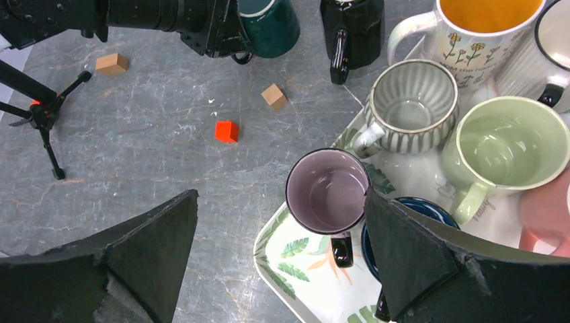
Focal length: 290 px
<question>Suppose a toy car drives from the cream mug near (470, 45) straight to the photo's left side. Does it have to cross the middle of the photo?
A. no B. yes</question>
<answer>B. yes</answer>
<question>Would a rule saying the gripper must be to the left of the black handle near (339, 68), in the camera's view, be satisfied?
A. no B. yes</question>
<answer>B. yes</answer>
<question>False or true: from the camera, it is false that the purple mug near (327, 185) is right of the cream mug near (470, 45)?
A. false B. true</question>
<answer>B. true</answer>
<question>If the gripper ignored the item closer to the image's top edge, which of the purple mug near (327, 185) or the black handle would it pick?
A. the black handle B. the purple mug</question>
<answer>B. the purple mug</answer>
